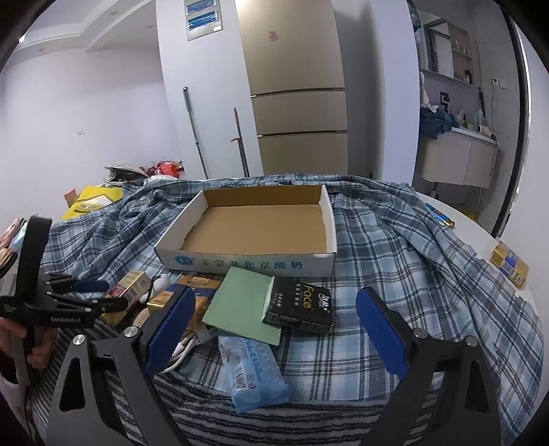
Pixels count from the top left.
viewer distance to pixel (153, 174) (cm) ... 260.8
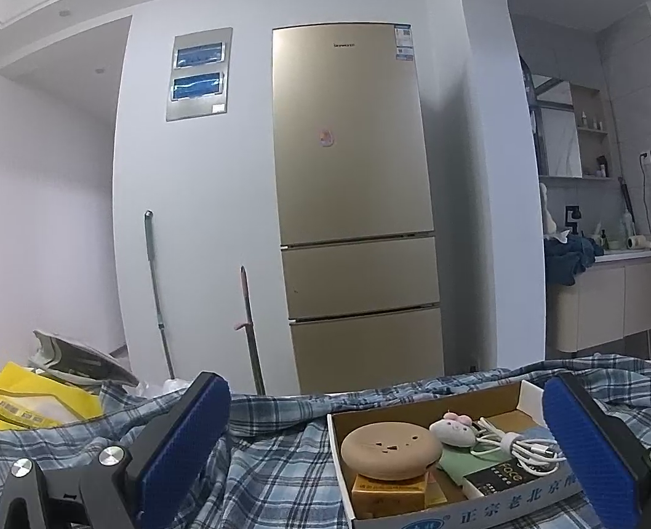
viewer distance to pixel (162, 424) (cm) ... 8.7
